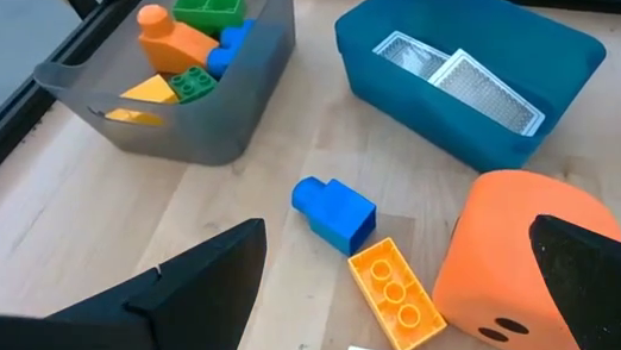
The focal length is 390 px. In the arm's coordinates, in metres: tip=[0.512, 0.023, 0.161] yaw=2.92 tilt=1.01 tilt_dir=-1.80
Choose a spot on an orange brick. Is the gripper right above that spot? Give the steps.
Orange brick: at (393, 293)
Where the gripper would land: (380, 347)
Gap right in the picture ≈ 0.009 m
Gap up in the picture ≈ 0.032 m
Picture right, in the arm's axes = (cos(yaw), sin(yaw)) = (cos(2.92), sin(2.92)) = (-0.976, 0.220)
Picture up, in the arm's axes = (-sin(yaw), cos(yaw)) = (-0.220, -0.976)
Move = gap right × picture right + gap up × picture up = 0.009 × (-0.976, 0.220) + 0.032 × (-0.220, -0.976) = (-0.016, -0.029) m
New position = tip + move = (0.512, 0.023) + (-0.016, -0.029) = (0.496, -0.006) m
Length of the move = √((-0.016)² + (-0.029)²) = 0.033 m
Lined up (within 0.02 m)? 0.033 ≥ 0.02, so no
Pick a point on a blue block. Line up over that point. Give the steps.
Blue block: at (332, 211)
Where the gripper would land: (380, 347)
Gap right in the picture ≈ -0.029 m
Gap up in the picture ≈ 0.081 m
Picture right, in the arm's axes = (cos(yaw), sin(yaw)) = (cos(2.92), sin(2.92)) = (-0.976, 0.220)
Picture up, in the arm's axes = (-sin(yaw), cos(yaw)) = (-0.220, -0.976)
Move = gap right × picture right + gap up × picture up = -0.029 × (-0.976, 0.220) + 0.081 × (-0.220, -0.976) = (0.010, -0.085) m
New position = tip + move = (0.512, 0.023) + (0.010, -0.085) = (0.522, -0.062) m
Length of the move = √(0.010² + (-0.085)²) = 0.086 m
Lined up before moving (within 0.02 m)? 0.086 ≥ 0.02, so no
